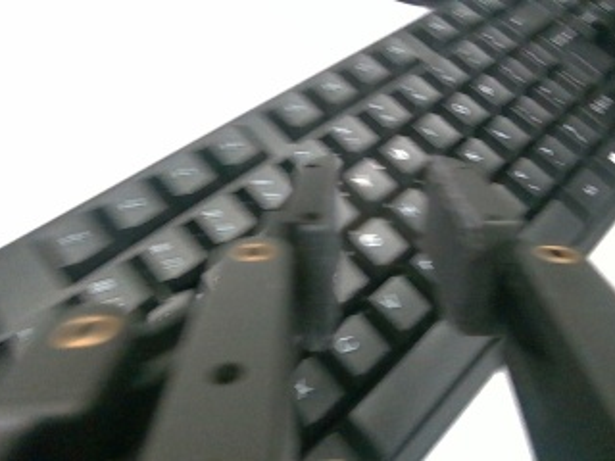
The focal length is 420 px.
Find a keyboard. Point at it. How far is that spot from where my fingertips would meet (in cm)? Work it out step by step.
Where the fingertips would meet: at (372, 212), depth: about 10.8 cm
Keyboard: at (496, 87), depth: about 17.9 cm
Forward = object depth - fingertip depth = 17.9 - 10.8 = 7.1 cm
Right of the fingertips: about 5.7 cm
Down from the fingertips: about -5.7 cm
Distance = sqrt(forward^2 + right^2 + down^2) = sqrt(7.1^2 + 5.7^2 + (-5.7)^2) = 10.7 cm
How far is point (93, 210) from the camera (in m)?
0.130
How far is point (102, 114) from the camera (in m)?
0.169
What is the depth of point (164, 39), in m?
0.194
